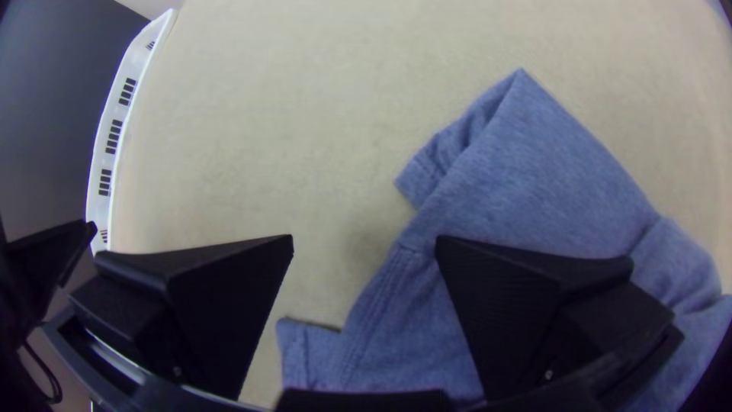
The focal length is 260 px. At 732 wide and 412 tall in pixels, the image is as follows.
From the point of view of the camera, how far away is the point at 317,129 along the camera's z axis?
6.06 inches

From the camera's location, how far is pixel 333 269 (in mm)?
137

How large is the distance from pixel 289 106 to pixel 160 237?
20.7cm

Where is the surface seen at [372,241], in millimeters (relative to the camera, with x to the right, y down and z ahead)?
(3, 34, 132)

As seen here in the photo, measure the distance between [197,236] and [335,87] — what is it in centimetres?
16.5

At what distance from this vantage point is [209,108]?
201 mm

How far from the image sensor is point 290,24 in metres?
0.181

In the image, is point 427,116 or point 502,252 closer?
point 502,252

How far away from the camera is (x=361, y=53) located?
0.152 metres

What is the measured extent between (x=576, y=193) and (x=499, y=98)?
0.198ft

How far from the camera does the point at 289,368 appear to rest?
136mm

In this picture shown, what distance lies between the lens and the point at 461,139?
0.116 m

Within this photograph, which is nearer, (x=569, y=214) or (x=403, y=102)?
(x=569, y=214)

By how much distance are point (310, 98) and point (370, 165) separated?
6.2 cm

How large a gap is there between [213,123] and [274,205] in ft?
0.343

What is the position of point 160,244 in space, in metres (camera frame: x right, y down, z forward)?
(-0.220, 0.074, 0.208)

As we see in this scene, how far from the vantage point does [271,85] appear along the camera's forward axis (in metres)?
0.175

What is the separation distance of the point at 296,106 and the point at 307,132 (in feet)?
0.073

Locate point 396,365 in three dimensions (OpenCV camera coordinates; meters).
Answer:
(0.016, 0.101, 0.112)

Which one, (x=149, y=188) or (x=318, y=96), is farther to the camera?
(x=149, y=188)

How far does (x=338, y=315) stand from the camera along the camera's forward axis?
0.132 metres

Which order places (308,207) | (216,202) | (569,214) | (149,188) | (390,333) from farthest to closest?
1. (149,188)
2. (216,202)
3. (308,207)
4. (390,333)
5. (569,214)

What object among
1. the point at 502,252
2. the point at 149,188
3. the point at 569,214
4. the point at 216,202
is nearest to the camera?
the point at 502,252
